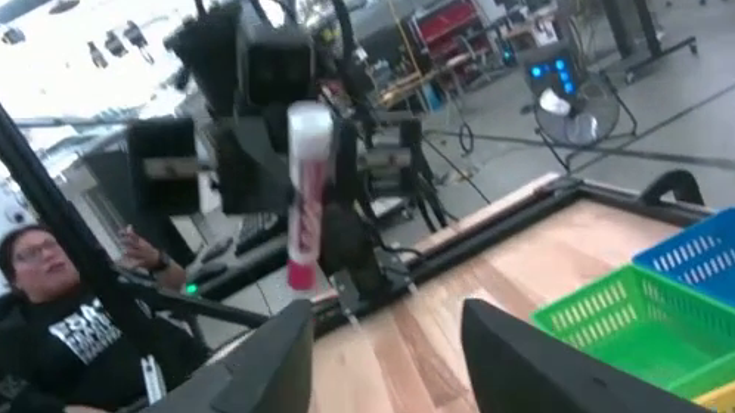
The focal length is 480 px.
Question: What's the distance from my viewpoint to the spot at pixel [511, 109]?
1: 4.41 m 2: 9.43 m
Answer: 1

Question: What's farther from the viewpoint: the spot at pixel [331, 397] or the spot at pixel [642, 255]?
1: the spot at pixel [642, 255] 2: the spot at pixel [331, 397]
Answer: 2

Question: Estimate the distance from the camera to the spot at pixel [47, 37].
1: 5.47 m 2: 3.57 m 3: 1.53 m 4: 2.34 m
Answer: 2

